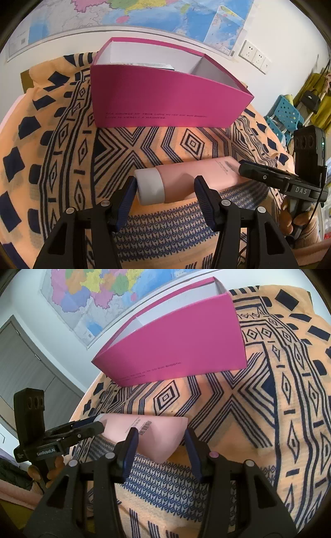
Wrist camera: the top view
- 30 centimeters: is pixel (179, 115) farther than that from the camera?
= No.
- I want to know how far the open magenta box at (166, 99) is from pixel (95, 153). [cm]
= 12.5
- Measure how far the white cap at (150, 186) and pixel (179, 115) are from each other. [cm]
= 13.7
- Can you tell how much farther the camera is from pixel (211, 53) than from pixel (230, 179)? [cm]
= 21.3
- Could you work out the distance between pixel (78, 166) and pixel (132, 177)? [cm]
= 8.8
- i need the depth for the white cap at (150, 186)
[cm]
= 11.2
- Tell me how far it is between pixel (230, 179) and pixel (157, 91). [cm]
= 14.8
